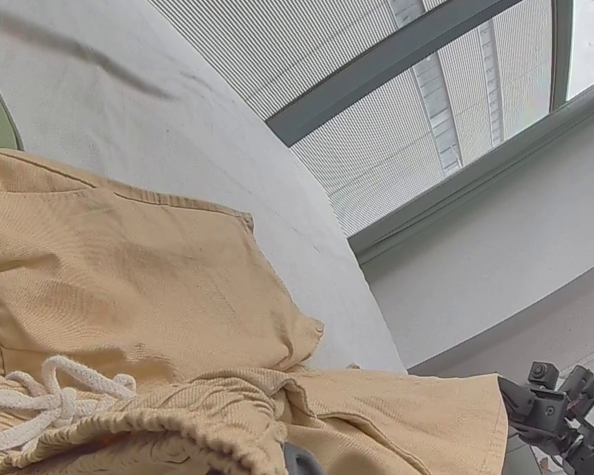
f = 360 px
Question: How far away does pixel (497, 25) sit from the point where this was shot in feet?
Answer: approximately 4.7 ft

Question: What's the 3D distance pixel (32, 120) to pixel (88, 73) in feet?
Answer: approximately 0.5 ft

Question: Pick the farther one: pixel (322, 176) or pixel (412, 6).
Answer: pixel (322, 176)

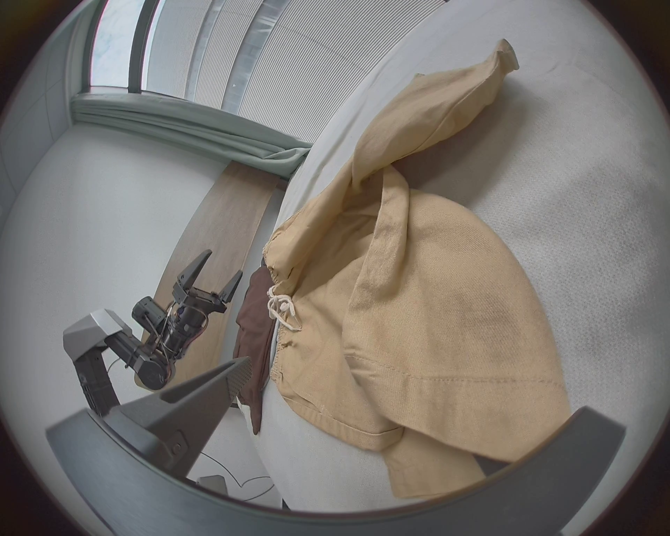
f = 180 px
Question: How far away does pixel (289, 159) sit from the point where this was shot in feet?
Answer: approximately 3.4 ft

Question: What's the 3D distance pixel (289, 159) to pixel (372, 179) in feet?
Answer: approximately 3.7 ft

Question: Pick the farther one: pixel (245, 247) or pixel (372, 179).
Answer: pixel (245, 247)

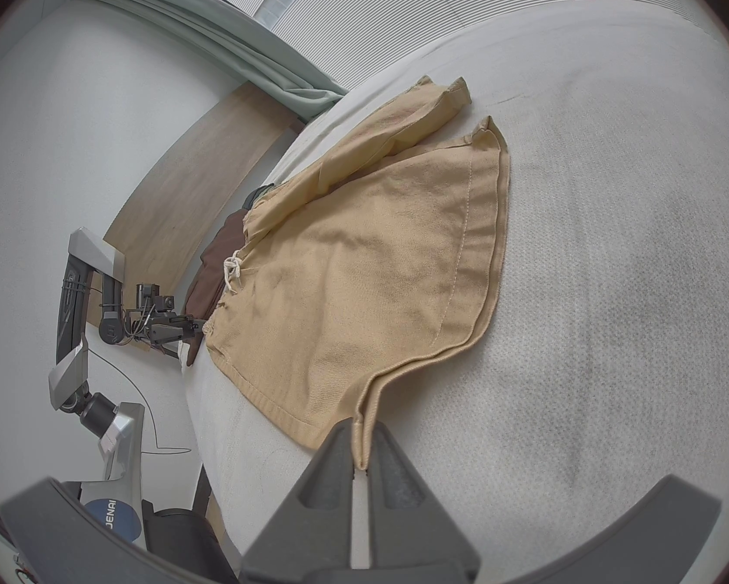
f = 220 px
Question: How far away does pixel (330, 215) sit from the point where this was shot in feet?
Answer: approximately 0.7 ft

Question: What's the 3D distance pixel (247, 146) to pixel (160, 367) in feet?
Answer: approximately 3.8 ft

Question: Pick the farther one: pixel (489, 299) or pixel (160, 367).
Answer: pixel (160, 367)

